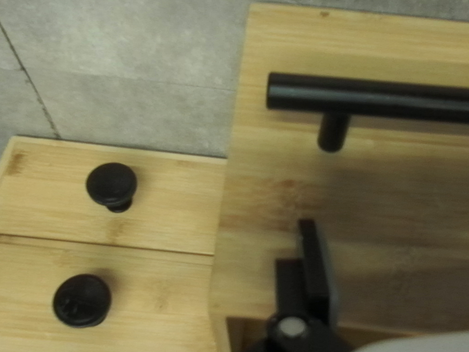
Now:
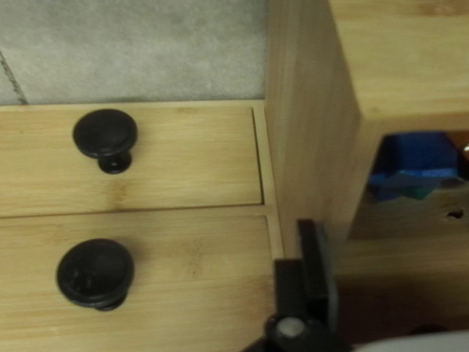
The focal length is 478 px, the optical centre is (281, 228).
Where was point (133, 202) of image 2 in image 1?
[126, 239]
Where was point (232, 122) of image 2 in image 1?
[219, 179]
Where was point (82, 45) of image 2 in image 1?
[106, 107]
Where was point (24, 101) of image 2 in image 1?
[58, 136]
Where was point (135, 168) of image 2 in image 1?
[133, 210]
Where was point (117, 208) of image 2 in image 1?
[112, 243]
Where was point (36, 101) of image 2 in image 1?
[67, 137]
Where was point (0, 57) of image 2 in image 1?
[42, 105]
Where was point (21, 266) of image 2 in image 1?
[32, 279]
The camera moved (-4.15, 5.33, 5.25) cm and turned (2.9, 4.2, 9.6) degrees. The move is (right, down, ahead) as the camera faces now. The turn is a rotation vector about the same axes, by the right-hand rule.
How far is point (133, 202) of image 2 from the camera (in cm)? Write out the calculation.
Match in image 1: (126, 239)
Lens distortion: small
Without the rotation = (126, 239) rotated by (-2.9, -4.2, -9.6) degrees = (92, 293)
Parallax in y = 293 − 202 = 91 px
Pixels from centre = 293 − 228 = 65 px
Depth = (focal length × move down − pixels from centre × move ahead) ÷ parallax = (478 × 5.33 − 65 × 5.25) ÷ 91 = (2547.74 − 341.25) ÷ 91 = 2206.49 ÷ 91 = 24.2 cm
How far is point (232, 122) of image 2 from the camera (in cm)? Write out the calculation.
Match in image 1: (219, 179)
Lens distortion: small
Without the rotation = (219, 179) rotated by (-2.9, -4.2, -9.6) degrees = (178, 217)
Parallax in y = 217 − 122 = 95 px
Pixels from centre = 217 − 228 = -11 px
Depth = (focal length × move down − pixels from centre × move ahead) ÷ parallax = (478 × 5.33 − (-11) × 5.25) ÷ 95 = (2547.74 − (-57.75)) ÷ 95 = 2605.49 ÷ 95 = 27.4 cm
